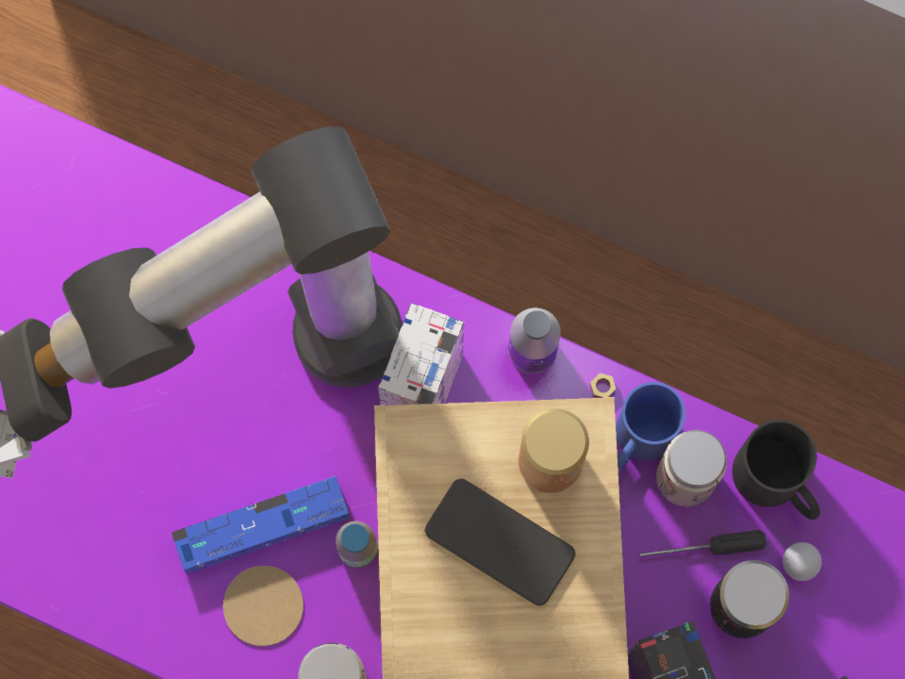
Is pixel x=76, y=389 at less than 1 m from the camera? True or false?
false
Can you see whether the mug at pixel x=649, y=422 or the can at pixel x=552, y=450 is farther from the camera? Use a full sentence.
Comparing the mug at pixel x=649, y=422 with the can at pixel x=552, y=450, the object at greater depth is the mug.
camera to the bottle at pixel x=356, y=544 distance pls
(Unit: m) Use a full sentence.
The picture puts the bottle at pixel x=356, y=544 at a depth of 2.59 m.
Is the camera closer to the jar at pixel x=691, y=468 than to pixel x=477, y=71? True or false?
true
What's the as-the-crow-flies distance from the mug at pixel x=649, y=422 to the jar at pixel x=691, y=468, in m? Use a full sentence.
The estimated distance from the jar at pixel x=691, y=468 to the mug at pixel x=649, y=422 is 0.15 m.
Pixel x=285, y=576 closer than 1 m to the lens? True or false?
false
